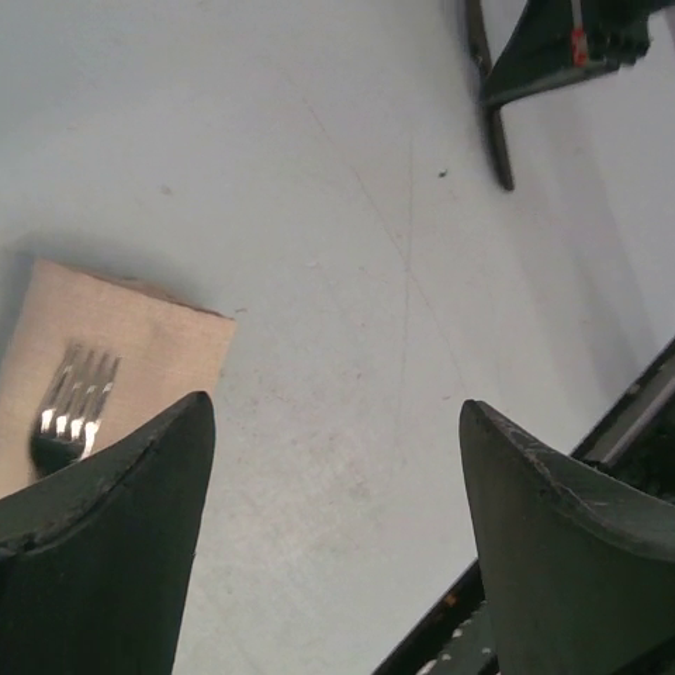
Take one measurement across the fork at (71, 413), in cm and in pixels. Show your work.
Physical span: about 2.6 cm
Edge pixels: (43, 404), (99, 422)
Span in the image = sqrt((99 - 43)^2 + (422 - 404)^2) = 59 px
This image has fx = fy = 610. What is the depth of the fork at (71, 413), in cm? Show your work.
Depth = focal length * physical span / span in the image = 610 * 2.6 / 59 = 26.9 cm
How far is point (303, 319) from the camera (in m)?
0.37
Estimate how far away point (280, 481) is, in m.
0.36
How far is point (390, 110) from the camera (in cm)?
41.2
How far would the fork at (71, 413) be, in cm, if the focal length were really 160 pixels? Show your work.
Depth = focal length * physical span / span in the image = 160 * 2.6 / 59 = 7.1 cm
